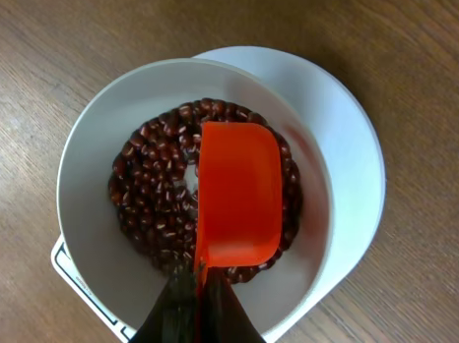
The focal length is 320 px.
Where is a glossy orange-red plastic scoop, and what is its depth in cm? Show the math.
Pixel: (239, 215)
Endpoints: (237, 265), (242, 123)
Size in pixels = √((242 − 237)² + (265 − 123)²) = 142 px
Actual size ≈ 5.1 cm
Depth = focal length × actual size / size in pixels = 320 × 5.1 / 142 = 11.5 cm
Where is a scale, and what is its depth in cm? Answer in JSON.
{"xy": [309, 87], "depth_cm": 15.3}
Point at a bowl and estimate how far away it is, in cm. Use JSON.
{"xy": [167, 83], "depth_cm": 14.0}
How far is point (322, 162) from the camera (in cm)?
11.4
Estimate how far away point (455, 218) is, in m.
0.17
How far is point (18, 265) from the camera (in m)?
0.27
